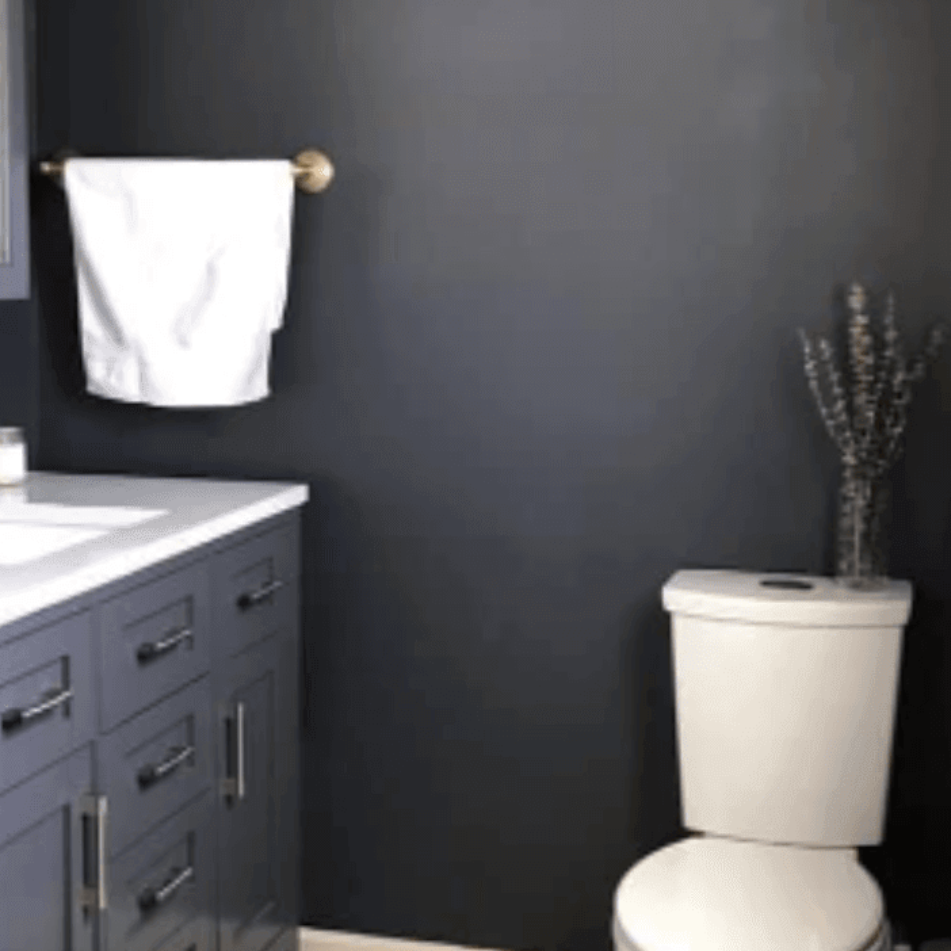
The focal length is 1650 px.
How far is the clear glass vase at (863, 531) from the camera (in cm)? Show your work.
Edges: (857, 467), (856, 585)
Real span: about 18.0 cm
Span in the image = sqrt((857 - 856)^2 + (585 - 467)^2) = 118 px
Depth = focal length * real span / span in the image = 1650 * 18.0 / 118 = 251.7 cm
